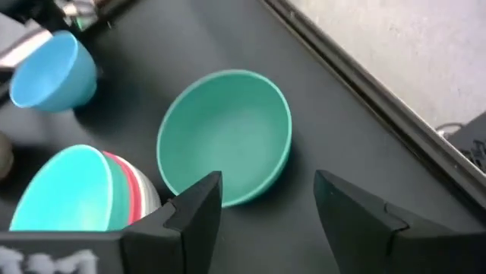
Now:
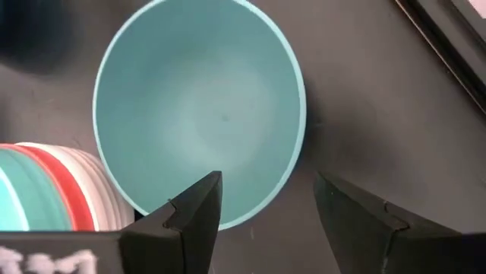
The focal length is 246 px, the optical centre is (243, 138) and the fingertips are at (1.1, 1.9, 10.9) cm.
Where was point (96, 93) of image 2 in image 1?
[159, 138]
